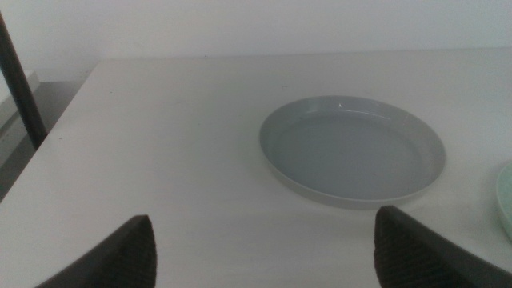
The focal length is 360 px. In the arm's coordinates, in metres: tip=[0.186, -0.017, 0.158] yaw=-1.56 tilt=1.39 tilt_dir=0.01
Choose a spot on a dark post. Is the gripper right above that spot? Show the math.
Dark post: pixel (20, 80)
Going straight down, the gripper lands: below the picture
Error right in the picture ~ -0.245 m
Error up in the picture ~ 0.273 m
Picture right, in the arm's axes = (cos(yaw), sin(yaw)) = (cos(-1.56), sin(-1.56)) = (0.011, -1.000)
Picture up, in the arm's axes = (-sin(yaw), cos(yaw)) = (1.000, 0.011)
Move = error right * picture right + error up * picture up = -0.245 * (0.011, -1.000) + 0.273 * (1.000, 0.011) = (0.270, 0.248) m
Target = tip + move = (0.186, -0.017) + (0.270, 0.248) = (0.456, 0.231) m
Length of the move = sqrt(0.270**2 + 0.248**2) = 0.367 m
Lined up (within 0.02 m)? 0.367 >= 0.02, so no
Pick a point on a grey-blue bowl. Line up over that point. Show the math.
Grey-blue bowl: pixel (352, 150)
Going straight down, the gripper lands: below the picture
Error right in the picture ~ 0.101 m
Error up in the picture ~ 0.234 m
Picture right, in the arm's axes = (cos(yaw), sin(yaw)) = (cos(-1.56), sin(-1.56)) = (0.011, -1.000)
Picture up, in the arm's axes = (-sin(yaw), cos(yaw)) = (1.000, 0.011)
Move = error right * picture right + error up * picture up = 0.101 * (0.011, -1.000) + 0.234 * (1.000, 0.011) = (0.235, -0.098) m
Target = tip + move = (0.186, -0.017) + (0.235, -0.098) = (0.421, -0.115) m
Length of the move = sqrt(0.235**2 + (-0.098)**2) = 0.255 m
Lined up to begin with (within 0.02 m)? 0.255 >= 0.02, so no
